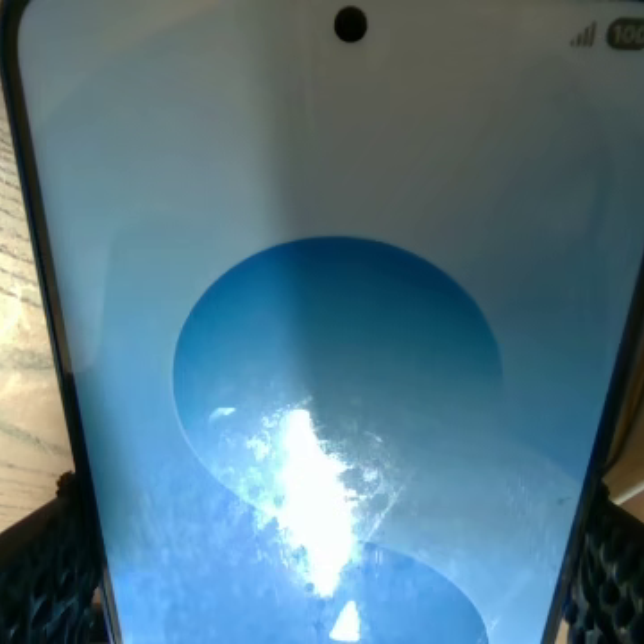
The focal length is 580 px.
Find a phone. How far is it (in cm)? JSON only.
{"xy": [351, 185], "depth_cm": 7.0}
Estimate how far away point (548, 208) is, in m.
0.070
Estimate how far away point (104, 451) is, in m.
0.084
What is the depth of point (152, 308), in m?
0.076
